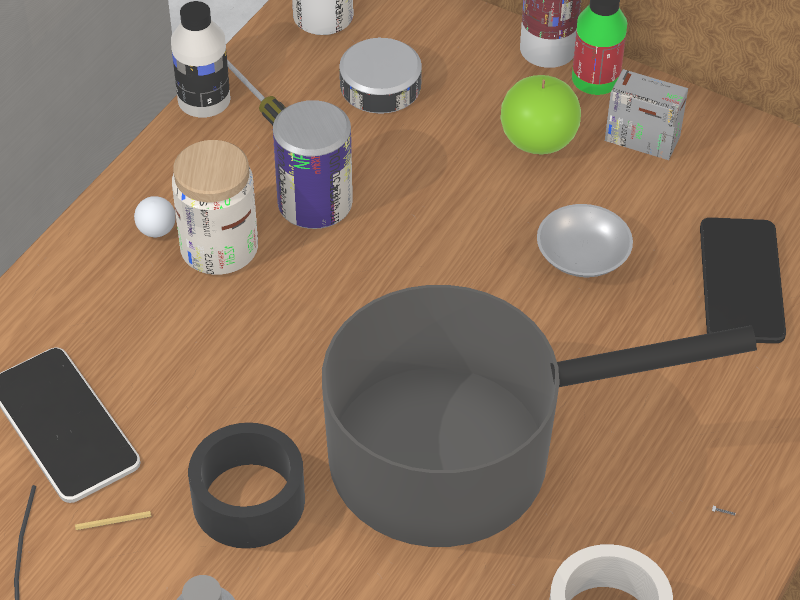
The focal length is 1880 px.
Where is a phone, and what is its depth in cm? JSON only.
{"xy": [742, 277], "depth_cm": 179.0}
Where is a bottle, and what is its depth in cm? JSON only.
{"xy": [599, 47], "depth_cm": 191.0}
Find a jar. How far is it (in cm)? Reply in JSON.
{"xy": [215, 207], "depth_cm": 172.2}
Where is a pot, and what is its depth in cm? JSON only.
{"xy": [459, 408], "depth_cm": 169.4}
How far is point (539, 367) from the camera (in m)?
1.63
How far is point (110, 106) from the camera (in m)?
2.37
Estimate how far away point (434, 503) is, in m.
1.55
